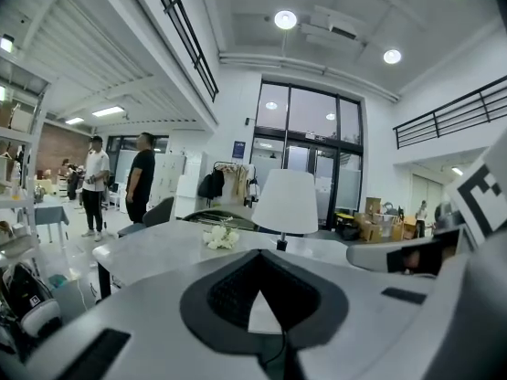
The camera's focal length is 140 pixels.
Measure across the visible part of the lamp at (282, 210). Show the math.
True size ≈ 19.0 cm
Endpoints: (255, 210), (316, 210)
Size in the image = 316 - 255 = 61 px
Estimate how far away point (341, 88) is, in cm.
346.9
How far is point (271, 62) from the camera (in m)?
3.266
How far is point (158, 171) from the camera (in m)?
3.081
